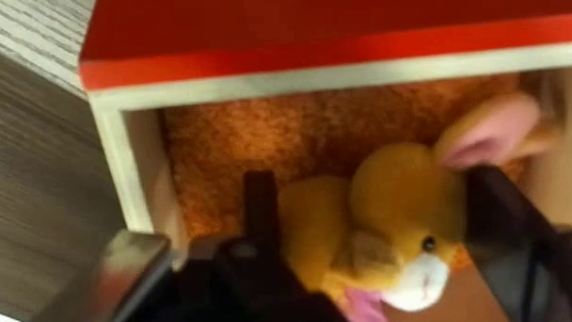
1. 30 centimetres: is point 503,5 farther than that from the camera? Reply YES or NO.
NO
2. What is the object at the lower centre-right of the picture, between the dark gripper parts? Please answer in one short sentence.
It is a plush toy animal.
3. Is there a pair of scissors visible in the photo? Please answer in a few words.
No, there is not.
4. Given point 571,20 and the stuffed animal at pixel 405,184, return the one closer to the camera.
point 571,20
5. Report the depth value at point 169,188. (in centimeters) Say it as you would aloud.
eighteen centimetres
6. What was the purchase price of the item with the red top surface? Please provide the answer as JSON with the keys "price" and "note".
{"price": null, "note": "The purchase price cannot be determined from the photo."}
